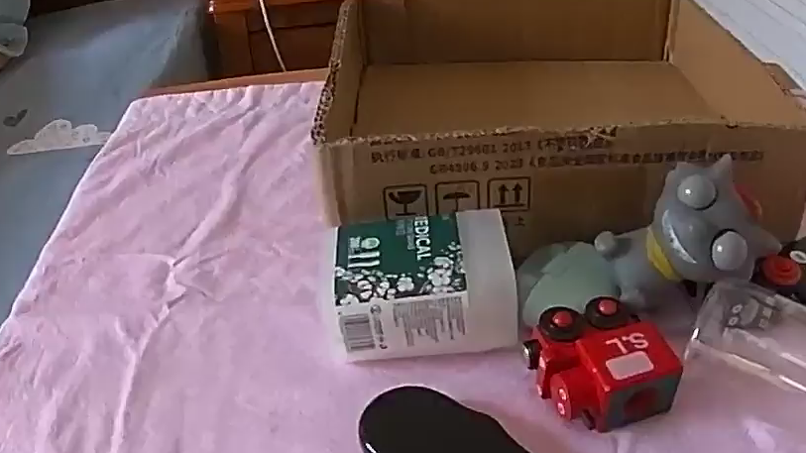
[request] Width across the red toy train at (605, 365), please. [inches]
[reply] 2.2
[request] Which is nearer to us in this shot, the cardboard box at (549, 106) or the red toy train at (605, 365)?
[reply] red toy train
